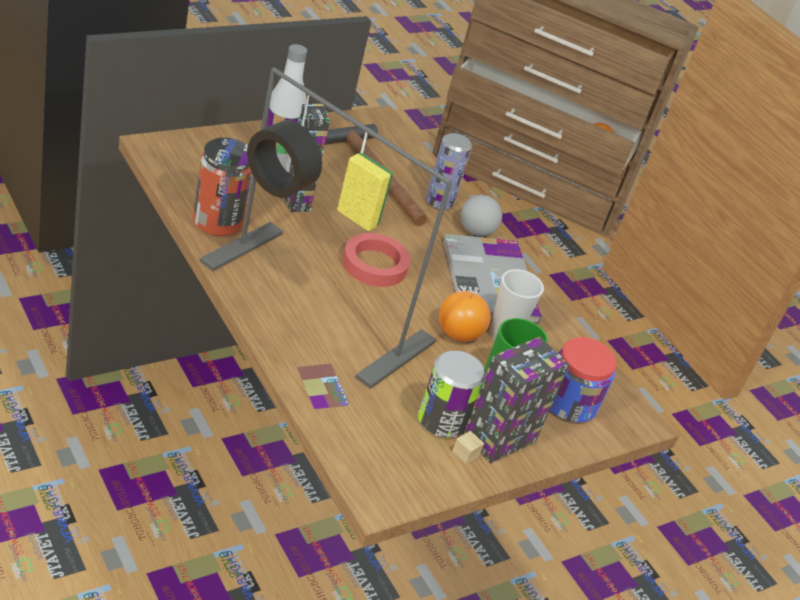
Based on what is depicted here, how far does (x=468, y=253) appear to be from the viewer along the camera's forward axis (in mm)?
2061

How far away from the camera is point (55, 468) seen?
97.88 inches

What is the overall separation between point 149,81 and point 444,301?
2.504 ft

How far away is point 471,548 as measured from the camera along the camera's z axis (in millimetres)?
2568

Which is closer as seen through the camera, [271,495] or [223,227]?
[223,227]

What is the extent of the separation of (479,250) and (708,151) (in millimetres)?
1158

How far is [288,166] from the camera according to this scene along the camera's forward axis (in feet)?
7.040

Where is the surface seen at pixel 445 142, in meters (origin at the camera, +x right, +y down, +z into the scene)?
(0.078, -0.271, 2.090)

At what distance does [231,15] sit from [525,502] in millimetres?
2128

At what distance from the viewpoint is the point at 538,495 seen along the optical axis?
8.942 feet

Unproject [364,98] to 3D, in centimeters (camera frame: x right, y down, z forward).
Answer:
(-11.2, -63.8, 385.0)

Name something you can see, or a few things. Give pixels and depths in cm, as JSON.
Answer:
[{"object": "can", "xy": [451, 394], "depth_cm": 168.2}, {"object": "sponge", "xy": [364, 191], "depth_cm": 170.3}]

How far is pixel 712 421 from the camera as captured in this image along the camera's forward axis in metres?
3.046

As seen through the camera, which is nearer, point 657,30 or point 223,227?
point 223,227

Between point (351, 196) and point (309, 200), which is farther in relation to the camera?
point (309, 200)

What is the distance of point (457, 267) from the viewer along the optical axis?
2025mm

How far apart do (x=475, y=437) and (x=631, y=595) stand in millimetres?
1027

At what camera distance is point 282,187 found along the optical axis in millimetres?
1781
